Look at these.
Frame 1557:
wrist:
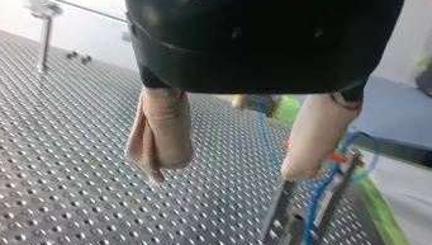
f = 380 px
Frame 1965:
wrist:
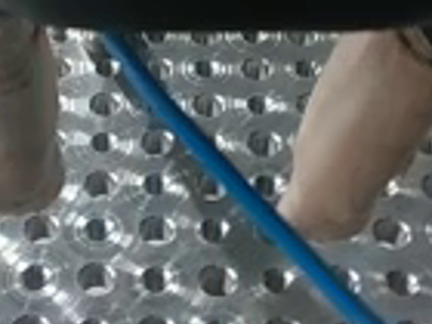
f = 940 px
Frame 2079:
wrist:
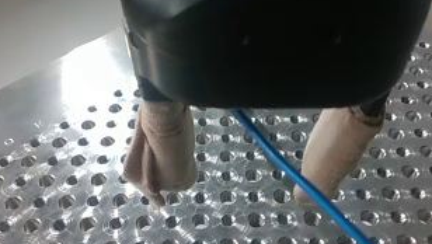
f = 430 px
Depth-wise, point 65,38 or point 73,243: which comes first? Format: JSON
{"value": "point 73,243"}
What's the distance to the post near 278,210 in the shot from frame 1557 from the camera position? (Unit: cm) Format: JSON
{"value_cm": 20.0}
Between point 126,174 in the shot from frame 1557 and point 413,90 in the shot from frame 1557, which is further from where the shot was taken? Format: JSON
{"value": "point 413,90 in the shot from frame 1557"}
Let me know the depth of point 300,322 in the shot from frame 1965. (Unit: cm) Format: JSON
{"value_cm": 21.4}
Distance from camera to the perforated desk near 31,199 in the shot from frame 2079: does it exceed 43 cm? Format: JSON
{"value": false}
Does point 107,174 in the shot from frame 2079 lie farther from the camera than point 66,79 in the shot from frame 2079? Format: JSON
{"value": false}
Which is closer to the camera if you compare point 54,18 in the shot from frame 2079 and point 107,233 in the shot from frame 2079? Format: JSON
{"value": "point 107,233 in the shot from frame 2079"}
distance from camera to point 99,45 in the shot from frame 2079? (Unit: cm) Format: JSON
{"value_cm": 31.9}
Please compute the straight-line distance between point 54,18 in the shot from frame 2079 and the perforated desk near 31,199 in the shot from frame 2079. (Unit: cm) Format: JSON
{"value_cm": 18.0}
